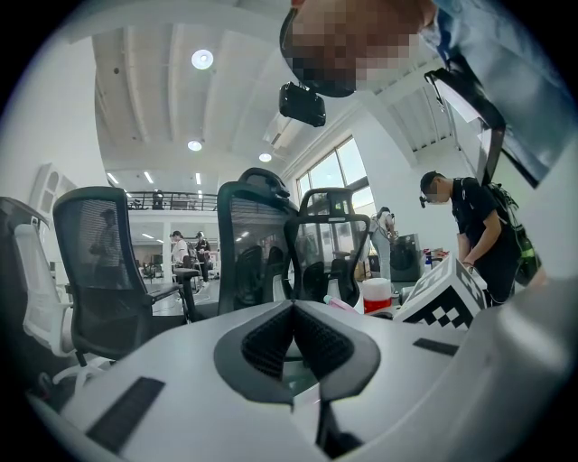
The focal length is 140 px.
range the surface at (206, 218) to the surface at (359, 162) = 5.18 metres
depth at the surface at (371, 138) = 2.77 metres
distance from camera to the surface at (406, 280) = 1.97 metres
the surface at (201, 241) distance from the surface at (232, 204) = 4.30 metres
the surface at (201, 241) depth estimate = 3.89 metres
